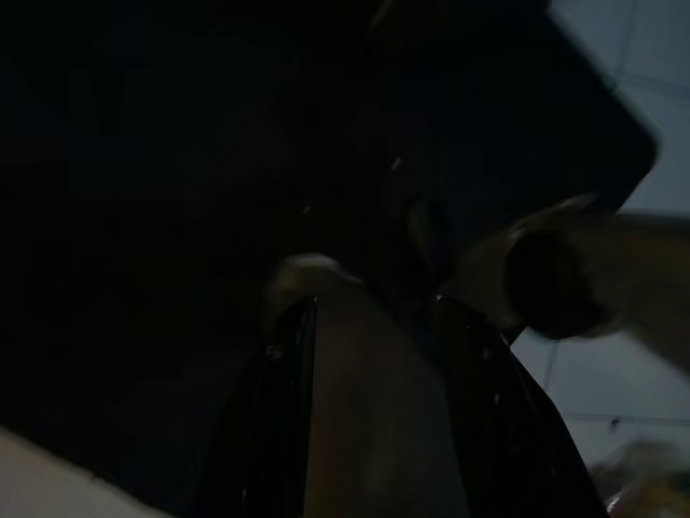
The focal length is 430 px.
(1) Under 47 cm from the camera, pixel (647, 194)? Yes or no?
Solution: No
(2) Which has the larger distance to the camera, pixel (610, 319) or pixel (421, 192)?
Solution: Pixel (421, 192)
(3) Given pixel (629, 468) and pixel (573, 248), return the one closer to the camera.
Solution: Pixel (573, 248)
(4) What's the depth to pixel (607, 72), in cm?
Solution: Approximately 70.6 cm
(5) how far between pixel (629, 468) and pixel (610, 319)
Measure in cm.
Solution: Approximately 75.1 cm
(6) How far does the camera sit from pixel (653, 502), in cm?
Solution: Approximately 83.1 cm
